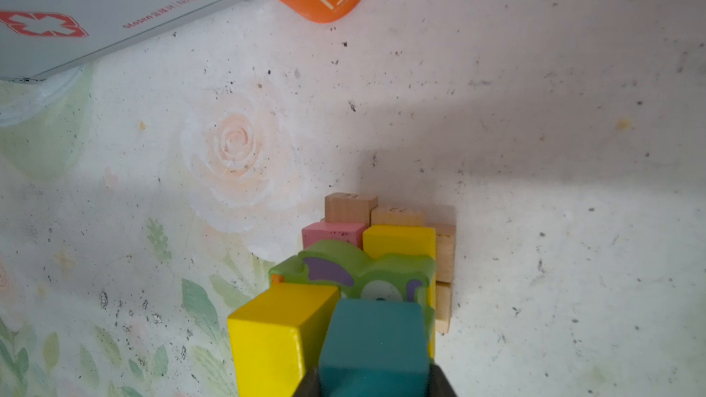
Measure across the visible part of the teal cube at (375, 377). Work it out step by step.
Physical size: about 2.9 cm
Edges: (319, 374), (427, 381)
Size in pixels = sqrt((427 - 319)^2 + (381 - 374)^2) = 108 px
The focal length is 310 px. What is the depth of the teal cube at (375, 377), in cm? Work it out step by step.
Depth = focal length * physical size / size in pixels = 310 * 2.9 / 108 = 8.3 cm
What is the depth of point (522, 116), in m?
0.144
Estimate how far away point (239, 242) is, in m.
0.217
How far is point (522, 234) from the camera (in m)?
0.153
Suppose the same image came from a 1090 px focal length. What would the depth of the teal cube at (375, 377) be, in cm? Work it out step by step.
Depth = focal length * physical size / size in pixels = 1090 * 2.9 / 108 = 29.3 cm
